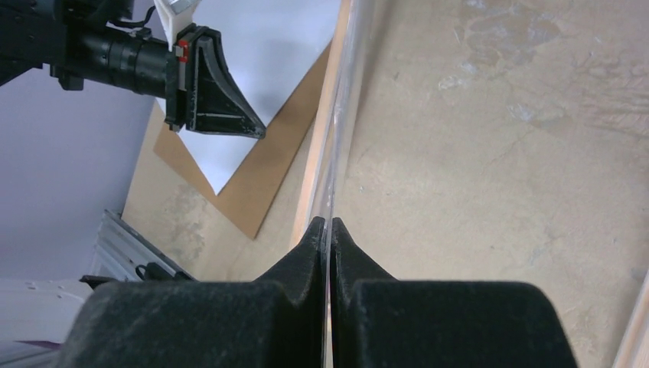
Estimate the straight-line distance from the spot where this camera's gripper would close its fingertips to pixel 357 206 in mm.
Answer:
248

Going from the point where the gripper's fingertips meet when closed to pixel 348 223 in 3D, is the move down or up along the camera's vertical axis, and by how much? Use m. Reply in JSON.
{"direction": "down", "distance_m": 0.026}

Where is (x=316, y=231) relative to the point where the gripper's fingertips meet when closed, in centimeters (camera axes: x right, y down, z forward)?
(-0.4, 0.0, -2.8)

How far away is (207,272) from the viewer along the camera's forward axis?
51.8 cm

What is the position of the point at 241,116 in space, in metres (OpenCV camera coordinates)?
(-0.100, -0.081, 0.373)

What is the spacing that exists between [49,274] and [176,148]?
1.202 feet

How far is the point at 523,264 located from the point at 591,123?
5.39 inches

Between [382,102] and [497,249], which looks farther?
[382,102]

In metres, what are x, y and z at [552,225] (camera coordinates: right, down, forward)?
(0.199, 0.032, 0.296)

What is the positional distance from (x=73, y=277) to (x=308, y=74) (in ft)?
2.117

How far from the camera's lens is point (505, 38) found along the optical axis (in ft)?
1.082

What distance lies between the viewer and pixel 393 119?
0.383 meters

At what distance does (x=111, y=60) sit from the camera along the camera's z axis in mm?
316

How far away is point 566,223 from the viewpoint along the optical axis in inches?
11.43

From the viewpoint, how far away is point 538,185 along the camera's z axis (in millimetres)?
304

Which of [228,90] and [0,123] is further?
[0,123]

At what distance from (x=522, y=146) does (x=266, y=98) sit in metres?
0.335

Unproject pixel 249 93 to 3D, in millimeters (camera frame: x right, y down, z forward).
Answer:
(-124, -145, 503)

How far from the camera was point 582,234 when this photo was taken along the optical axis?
284 mm

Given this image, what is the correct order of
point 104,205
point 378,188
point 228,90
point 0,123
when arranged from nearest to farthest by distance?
1. point 228,90
2. point 378,188
3. point 0,123
4. point 104,205

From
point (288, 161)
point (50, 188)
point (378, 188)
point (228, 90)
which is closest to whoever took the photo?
point (228, 90)

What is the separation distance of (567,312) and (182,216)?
1.763 feet

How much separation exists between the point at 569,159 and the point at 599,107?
5.0cm

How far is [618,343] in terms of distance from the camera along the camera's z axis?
265 mm

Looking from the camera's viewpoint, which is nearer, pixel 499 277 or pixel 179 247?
pixel 499 277

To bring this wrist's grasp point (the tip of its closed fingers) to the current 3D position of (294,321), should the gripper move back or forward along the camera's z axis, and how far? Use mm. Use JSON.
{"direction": "back", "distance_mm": 103}

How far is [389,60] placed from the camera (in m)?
0.392
